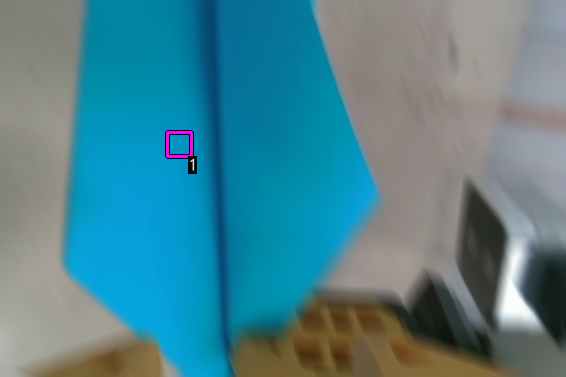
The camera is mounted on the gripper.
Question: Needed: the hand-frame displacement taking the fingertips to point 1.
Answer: 22 mm to the left, 17 mm up, 66 mm forward

